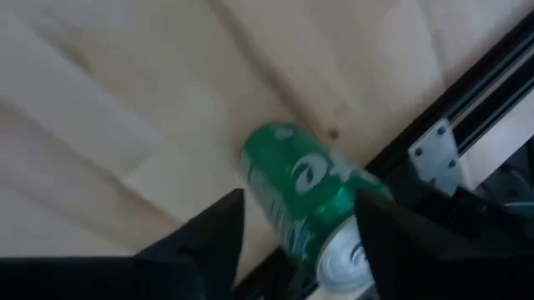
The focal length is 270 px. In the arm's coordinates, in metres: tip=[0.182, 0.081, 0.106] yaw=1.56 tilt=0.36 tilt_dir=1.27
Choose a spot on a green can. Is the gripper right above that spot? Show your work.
Green can: at (313, 204)
Where the gripper would land: (230, 111)
Gap right in the image ≈ 0.019 m
Gap up in the image ≈ -0.020 m
Image right, in the arm's axes = (cos(yaw), sin(yaw)) = (cos(1.56), sin(1.56)) = (0.011, 1.000)
Image up, in the arm's axes = (-sin(yaw), cos(yaw)) = (-1.000, 0.011)
Move = gap right * image right + gap up * image up = 0.019 * (0.011, 1.000) + (-0.020) * (-1.000, 0.011) = (0.020, 0.019) m
New position = tip + move = (0.182, 0.081) + (0.020, 0.019) = (0.202, 0.100) m
Distance to move = sqrt(0.020^2 + 0.019^2) = 0.028 m
Lined up (within 0.02 m)? 0.028 >= 0.02, so no
